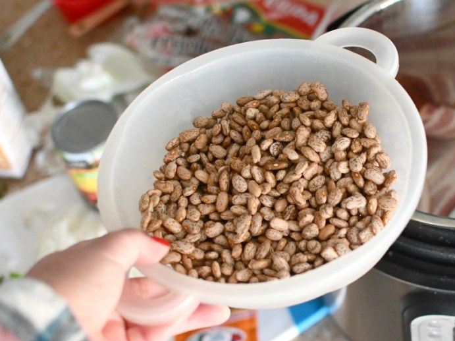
Hey, how wide's the white plastic colander @ [241, 81]? Measure in cm. No need to be exact.
=> It's about 18 centimeters across.
What's the depth to the metal can @ [83, 141]? Measure in cm. No need to be exact.
=> 86 centimeters.
How far would I have to move to get from the white plastic colander @ [241, 81] to the metal can @ [83, 141] in a straight line? Measure in cm. No need to be exact.
=> Around 24 centimeters, point to point.
